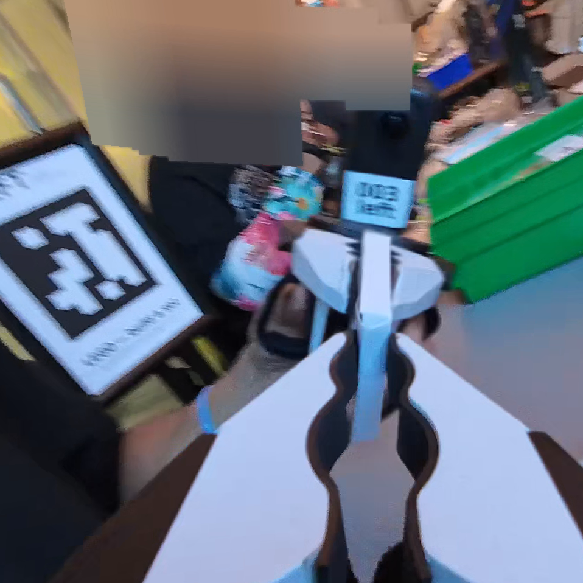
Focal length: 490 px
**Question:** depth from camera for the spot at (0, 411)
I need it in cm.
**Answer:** Roughly 37.1 cm.

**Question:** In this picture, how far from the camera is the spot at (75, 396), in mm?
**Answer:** Roughly 439 mm.

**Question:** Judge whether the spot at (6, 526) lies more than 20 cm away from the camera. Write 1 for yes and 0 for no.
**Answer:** 1

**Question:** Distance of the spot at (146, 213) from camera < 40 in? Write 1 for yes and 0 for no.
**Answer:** 1

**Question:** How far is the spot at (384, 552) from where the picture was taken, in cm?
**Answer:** Roughly 28.3 cm.

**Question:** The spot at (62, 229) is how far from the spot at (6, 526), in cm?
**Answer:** Roughly 47.1 cm.

